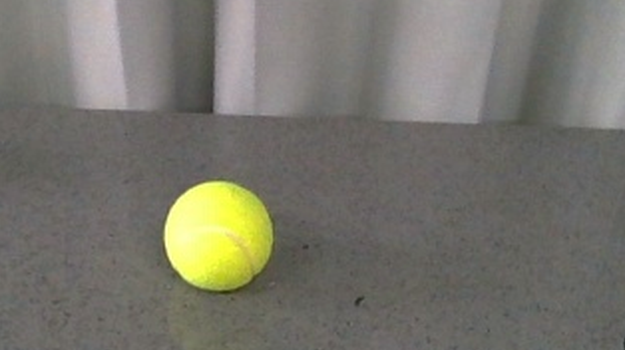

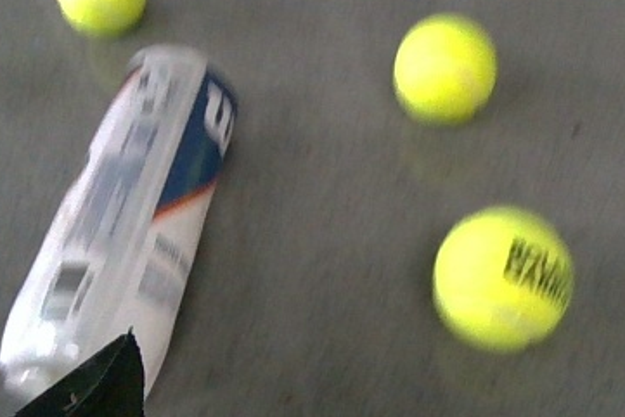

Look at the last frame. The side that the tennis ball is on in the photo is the right.
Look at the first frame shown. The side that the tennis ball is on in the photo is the left.
